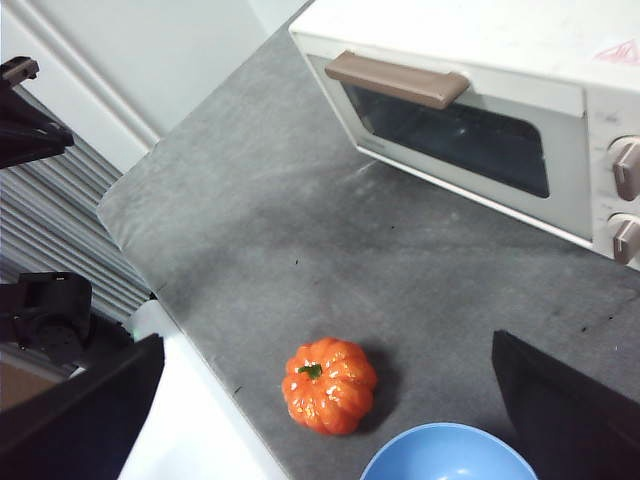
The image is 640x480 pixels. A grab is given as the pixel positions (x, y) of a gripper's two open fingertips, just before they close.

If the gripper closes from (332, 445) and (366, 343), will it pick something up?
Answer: Yes

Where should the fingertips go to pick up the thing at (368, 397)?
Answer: [[303, 431], [359, 343]]

